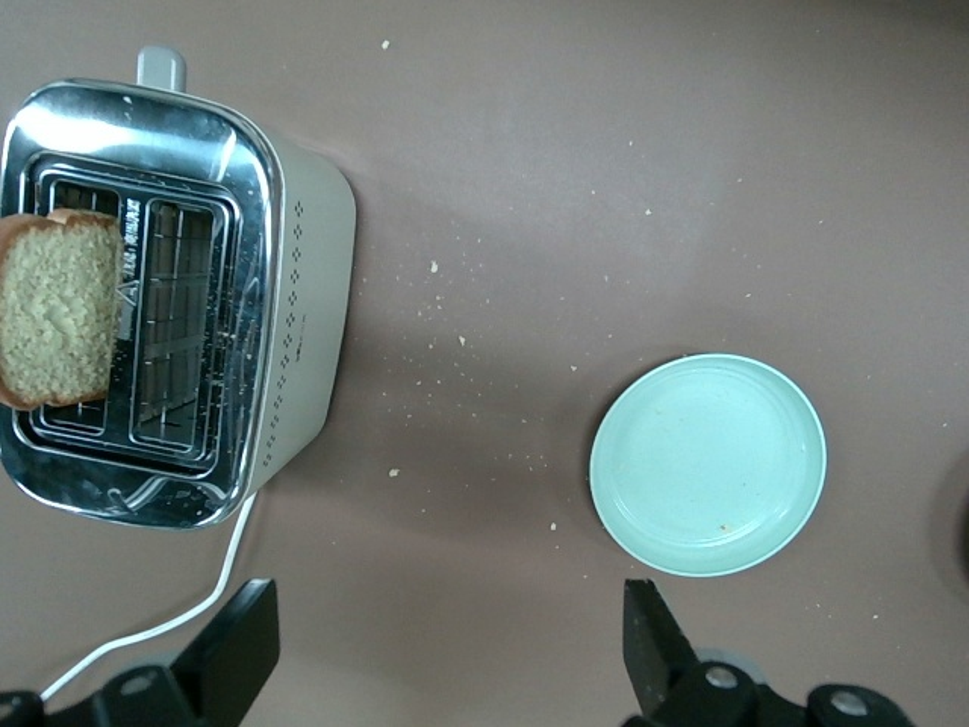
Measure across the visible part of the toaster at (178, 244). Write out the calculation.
Real size ≈ 28.4 cm
Edges: (178, 58), (178, 529)
Apparent size = 529 - 58 = 471 px
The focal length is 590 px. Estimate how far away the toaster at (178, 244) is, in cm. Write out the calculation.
Depth = focal length × real size / apparent size = 590 × 28.4 / 471 = 35.6 cm
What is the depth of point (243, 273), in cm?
31.6
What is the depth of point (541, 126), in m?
0.47
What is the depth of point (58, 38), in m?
0.47
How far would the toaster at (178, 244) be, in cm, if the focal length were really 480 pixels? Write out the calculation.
Depth = focal length × real size / apparent size = 480 × 28.4 / 471 = 28.9 cm
